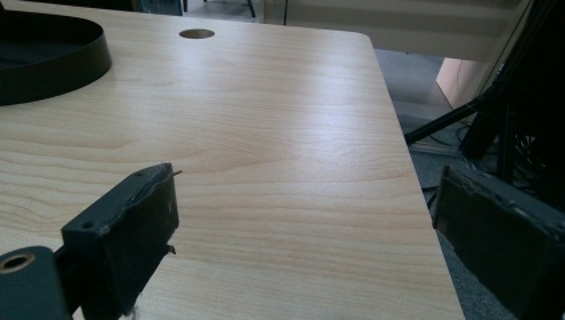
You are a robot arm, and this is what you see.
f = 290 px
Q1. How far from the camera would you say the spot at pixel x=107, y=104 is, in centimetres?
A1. 25

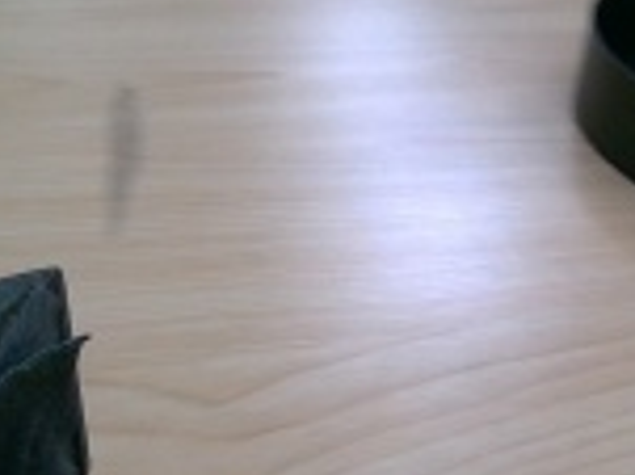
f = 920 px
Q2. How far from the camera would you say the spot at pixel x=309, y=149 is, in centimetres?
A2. 29

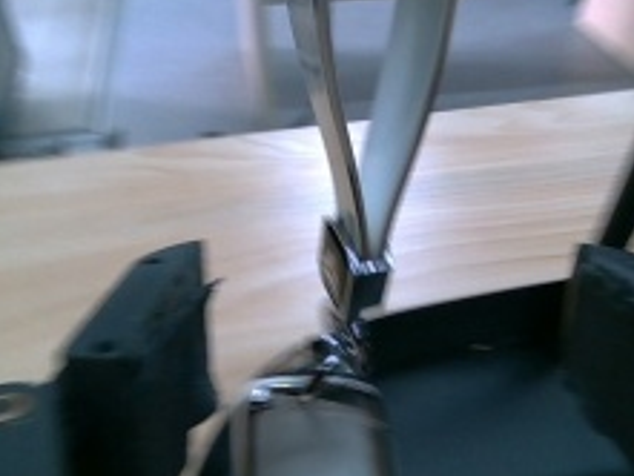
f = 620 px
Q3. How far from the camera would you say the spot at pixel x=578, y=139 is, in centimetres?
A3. 36

